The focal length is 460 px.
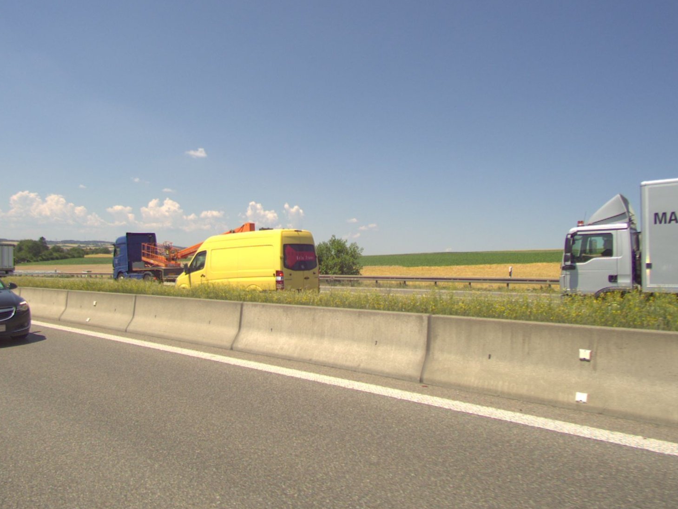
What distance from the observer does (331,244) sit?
524 inches

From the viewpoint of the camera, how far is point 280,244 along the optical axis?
13575 mm

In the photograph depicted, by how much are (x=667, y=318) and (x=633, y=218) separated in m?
7.06

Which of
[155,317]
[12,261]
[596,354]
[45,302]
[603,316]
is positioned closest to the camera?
[596,354]

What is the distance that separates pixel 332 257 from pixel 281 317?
612 cm

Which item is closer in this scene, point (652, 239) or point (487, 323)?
point (487, 323)

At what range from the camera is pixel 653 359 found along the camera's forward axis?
4.62 meters

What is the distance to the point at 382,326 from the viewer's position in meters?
6.29

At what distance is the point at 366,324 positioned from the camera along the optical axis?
21.0 feet

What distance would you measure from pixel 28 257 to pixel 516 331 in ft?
197

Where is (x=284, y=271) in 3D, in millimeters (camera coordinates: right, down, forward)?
(-1591, 471, 13369)

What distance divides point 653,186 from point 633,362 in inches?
345

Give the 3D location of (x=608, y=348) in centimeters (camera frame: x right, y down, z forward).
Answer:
(262, 90, 482)

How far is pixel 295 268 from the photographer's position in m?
13.2

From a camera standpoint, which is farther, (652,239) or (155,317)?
(652,239)

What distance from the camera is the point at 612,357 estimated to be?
4789mm

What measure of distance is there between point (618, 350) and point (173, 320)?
24.2 ft

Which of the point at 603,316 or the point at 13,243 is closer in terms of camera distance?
the point at 603,316

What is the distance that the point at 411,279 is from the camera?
2859 centimetres

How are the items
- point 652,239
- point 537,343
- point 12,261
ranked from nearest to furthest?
point 537,343
point 652,239
point 12,261

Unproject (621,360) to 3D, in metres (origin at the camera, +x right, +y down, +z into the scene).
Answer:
(2.69, 0.99, 4.72)

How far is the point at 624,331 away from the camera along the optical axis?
4766 millimetres

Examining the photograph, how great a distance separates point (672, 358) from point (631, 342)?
327 mm
